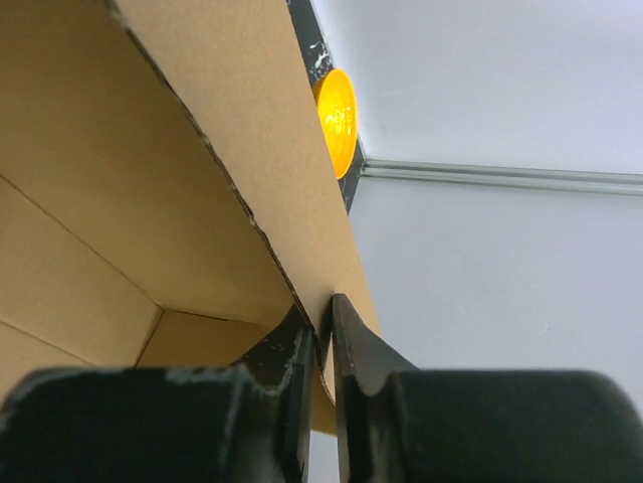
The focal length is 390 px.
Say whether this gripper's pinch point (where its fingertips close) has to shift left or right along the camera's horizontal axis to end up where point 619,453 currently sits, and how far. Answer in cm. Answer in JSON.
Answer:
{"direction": "right", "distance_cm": 2.4}

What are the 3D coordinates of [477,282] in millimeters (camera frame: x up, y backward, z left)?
(-59, -640, -248)

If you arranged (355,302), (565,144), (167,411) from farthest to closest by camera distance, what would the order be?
(565,144), (355,302), (167,411)

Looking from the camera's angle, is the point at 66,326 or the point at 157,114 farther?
the point at 66,326

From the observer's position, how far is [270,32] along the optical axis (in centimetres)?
9.7

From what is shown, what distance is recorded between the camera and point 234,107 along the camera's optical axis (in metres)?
0.08

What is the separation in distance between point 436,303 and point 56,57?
604 millimetres

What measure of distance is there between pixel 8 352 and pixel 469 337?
1.856 ft

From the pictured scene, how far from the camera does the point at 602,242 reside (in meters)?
0.61

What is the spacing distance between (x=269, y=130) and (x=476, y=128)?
611mm

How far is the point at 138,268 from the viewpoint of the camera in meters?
0.26

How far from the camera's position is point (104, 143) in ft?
0.52

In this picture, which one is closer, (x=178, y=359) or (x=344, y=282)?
(x=344, y=282)

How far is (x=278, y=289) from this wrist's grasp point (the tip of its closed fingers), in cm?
8.2

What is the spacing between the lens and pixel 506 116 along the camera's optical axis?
588 mm

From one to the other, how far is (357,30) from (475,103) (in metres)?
0.20

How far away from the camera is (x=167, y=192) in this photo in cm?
17.6

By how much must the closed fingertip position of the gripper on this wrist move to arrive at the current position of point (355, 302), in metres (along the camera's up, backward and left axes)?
(-0.004, -0.011, -0.014)

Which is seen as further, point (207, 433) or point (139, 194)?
point (139, 194)

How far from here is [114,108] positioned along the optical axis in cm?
14.0

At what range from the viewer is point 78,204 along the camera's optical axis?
8.13 inches

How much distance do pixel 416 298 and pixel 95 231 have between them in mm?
525

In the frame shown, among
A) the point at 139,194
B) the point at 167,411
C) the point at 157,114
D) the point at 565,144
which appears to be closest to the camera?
the point at 167,411

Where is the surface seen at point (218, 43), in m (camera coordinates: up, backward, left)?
(0.040, -0.077, 0.021)

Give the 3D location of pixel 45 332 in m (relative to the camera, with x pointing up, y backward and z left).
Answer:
(-0.051, -0.230, 0.166)

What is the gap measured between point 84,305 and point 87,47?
0.598ft

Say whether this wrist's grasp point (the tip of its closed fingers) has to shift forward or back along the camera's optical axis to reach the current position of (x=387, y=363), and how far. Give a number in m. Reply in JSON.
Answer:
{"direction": "back", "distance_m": 0.070}
